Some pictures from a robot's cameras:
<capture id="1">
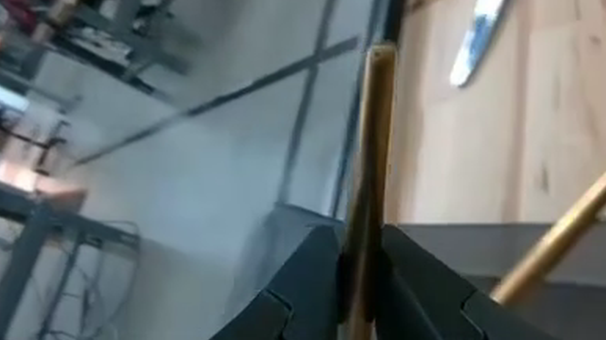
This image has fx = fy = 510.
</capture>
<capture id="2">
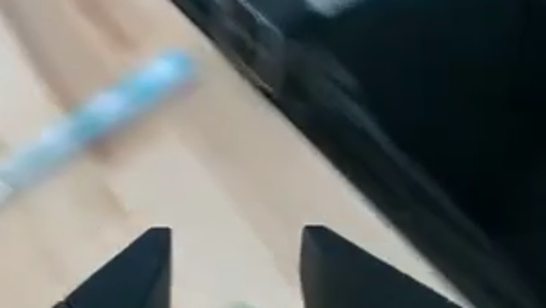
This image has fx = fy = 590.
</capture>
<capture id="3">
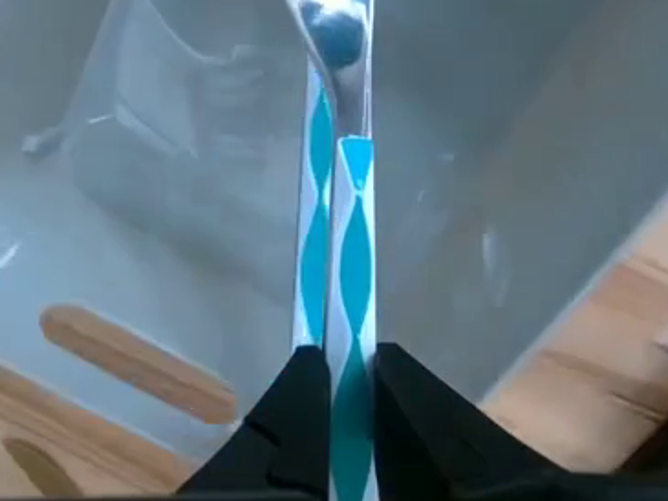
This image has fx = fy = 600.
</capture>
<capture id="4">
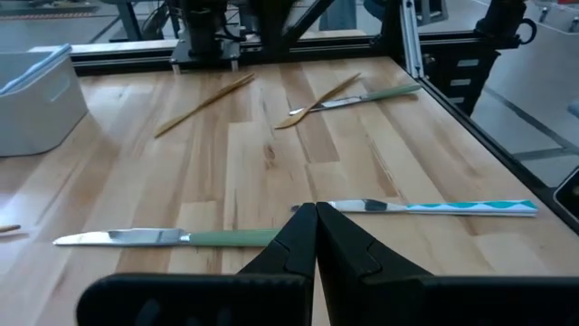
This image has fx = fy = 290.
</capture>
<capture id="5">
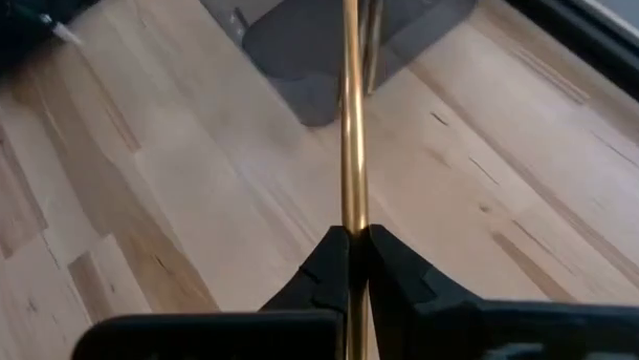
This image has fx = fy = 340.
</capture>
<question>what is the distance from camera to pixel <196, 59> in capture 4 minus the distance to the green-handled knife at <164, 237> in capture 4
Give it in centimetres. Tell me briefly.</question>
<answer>Depth difference is 27 cm.</answer>
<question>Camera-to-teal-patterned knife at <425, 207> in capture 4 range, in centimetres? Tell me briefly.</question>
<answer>Close to 28 cm.</answer>
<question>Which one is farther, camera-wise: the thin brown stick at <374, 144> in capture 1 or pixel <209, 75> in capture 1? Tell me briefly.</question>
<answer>My answer is pixel <209, 75> in capture 1.</answer>
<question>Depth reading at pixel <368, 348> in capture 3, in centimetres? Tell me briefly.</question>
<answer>Maybe 10 cm.</answer>
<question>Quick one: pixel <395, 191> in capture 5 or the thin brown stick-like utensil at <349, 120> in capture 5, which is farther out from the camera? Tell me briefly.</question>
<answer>I think pixel <395, 191> in capture 5.</answer>
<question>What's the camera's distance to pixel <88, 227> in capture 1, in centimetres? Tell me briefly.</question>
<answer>About 289 cm.</answer>
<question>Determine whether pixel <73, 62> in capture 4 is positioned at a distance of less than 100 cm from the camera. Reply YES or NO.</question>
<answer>YES</answer>
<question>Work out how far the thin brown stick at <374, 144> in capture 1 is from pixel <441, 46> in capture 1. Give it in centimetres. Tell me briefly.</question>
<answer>They're about 26 cm apart.</answer>
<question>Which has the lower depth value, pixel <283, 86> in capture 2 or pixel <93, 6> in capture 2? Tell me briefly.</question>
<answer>Pretty sure it's pixel <283, 86> in capture 2.</answer>
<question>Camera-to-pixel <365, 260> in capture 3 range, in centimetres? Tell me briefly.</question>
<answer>Somewhere near 10 cm.</answer>
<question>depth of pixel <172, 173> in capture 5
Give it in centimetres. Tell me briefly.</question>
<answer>I'd estimate 28 cm.</answer>
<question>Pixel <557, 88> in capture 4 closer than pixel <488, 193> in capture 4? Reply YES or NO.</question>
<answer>NO</answer>
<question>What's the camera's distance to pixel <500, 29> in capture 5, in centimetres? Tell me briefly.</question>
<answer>The depth is 26 cm.</answer>
